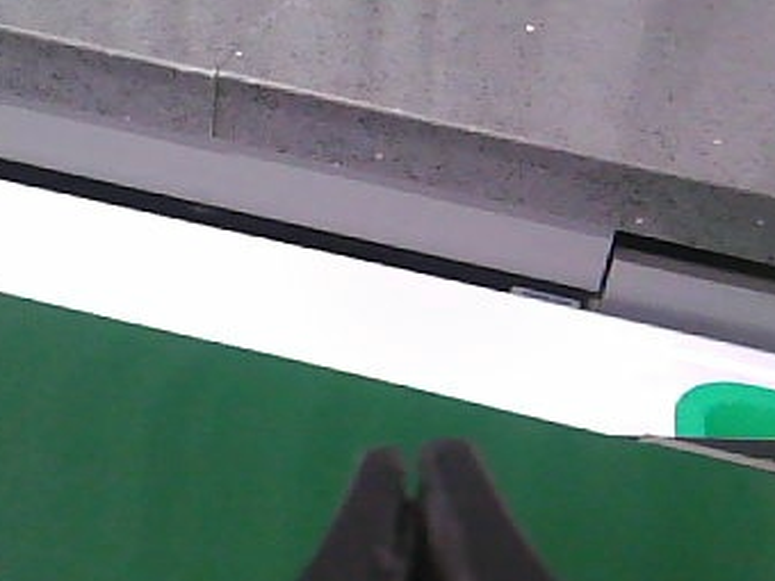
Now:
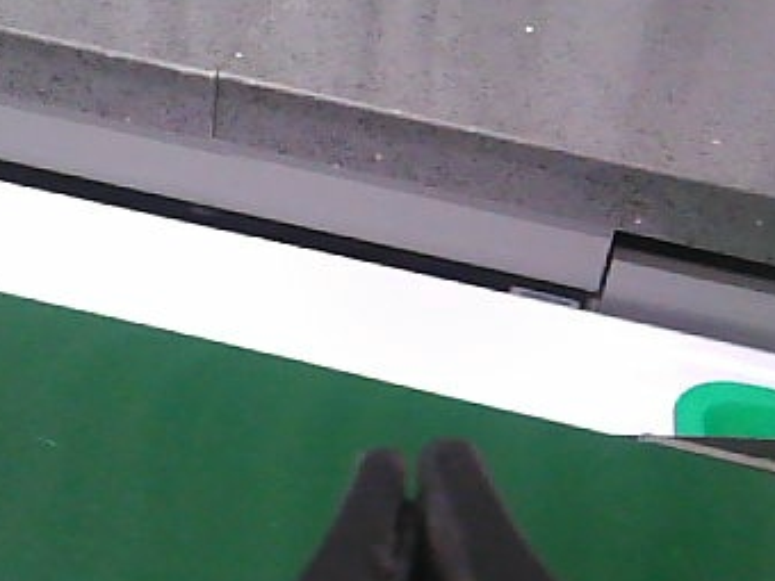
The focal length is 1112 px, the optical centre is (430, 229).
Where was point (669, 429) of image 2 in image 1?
[669, 430]
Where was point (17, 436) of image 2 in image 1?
[16, 436]
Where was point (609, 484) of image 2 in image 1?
[610, 484]
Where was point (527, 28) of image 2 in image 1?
[528, 27]
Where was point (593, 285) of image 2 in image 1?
[594, 285]
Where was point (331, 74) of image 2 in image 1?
[332, 73]
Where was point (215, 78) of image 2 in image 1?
[215, 77]
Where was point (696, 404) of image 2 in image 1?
[697, 404]
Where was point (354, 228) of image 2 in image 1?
[354, 228]
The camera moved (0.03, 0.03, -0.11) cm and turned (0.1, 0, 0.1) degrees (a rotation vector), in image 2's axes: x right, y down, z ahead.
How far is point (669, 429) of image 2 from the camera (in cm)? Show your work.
In image 1: (669, 430)
Lens distortion: small
With the camera's turn undone = (669, 430) rotated by (-0.1, 0, -0.1) degrees = (669, 432)
Disparity in y = 432 - 429 = 3 px, too small to triangulate
Depth: about 50.9 cm
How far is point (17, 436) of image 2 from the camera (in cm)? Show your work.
In image 1: (16, 436)
Lens distortion: small
With the camera's turn undone = (16, 436) rotated by (-0.1, 0, -0.1) degrees = (16, 439)
Disparity in y = 439 - 436 = 3 px, too small to triangulate
Depth: about 36.6 cm
